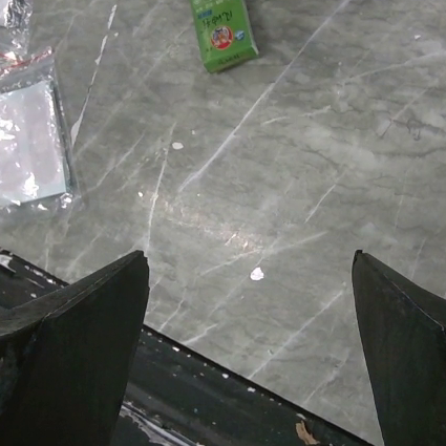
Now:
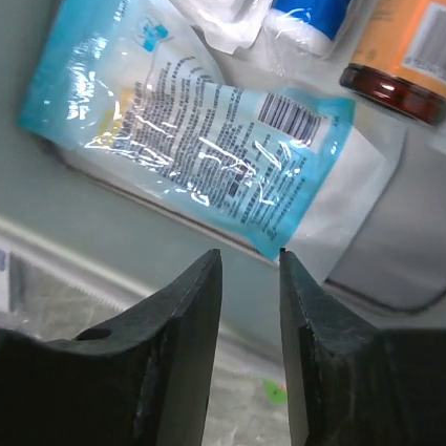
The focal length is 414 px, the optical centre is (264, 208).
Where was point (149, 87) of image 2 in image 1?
out of view
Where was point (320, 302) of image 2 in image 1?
on the gripper
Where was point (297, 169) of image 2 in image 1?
out of view
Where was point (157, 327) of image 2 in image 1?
on the gripper
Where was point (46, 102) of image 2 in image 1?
out of view
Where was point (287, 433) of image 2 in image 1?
[217, 123]
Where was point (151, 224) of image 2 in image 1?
out of view
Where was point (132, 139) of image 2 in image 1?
out of view
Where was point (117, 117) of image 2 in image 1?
out of view
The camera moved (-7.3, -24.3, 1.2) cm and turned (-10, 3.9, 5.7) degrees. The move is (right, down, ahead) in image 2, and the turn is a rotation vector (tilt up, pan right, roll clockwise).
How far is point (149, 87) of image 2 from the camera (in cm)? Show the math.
Match in image 1: out of view, so can't triangulate
Estimated depth ≈ 19.1 cm
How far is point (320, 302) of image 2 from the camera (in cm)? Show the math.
Match in image 1: it moves with the camera, so can't triangulate
Estimated depth ≈ 9.5 cm
